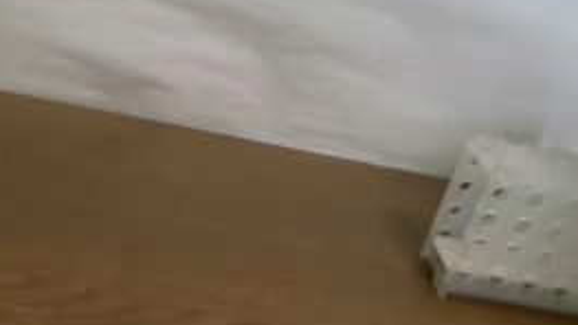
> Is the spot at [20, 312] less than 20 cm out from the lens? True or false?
False.
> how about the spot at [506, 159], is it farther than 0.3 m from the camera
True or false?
True.
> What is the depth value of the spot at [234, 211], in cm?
About 53.0 cm.
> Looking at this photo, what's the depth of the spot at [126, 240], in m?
About 0.457 m.
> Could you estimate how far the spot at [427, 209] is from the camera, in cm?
About 61.7 cm.
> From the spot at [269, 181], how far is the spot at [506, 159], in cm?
About 18.0 cm.
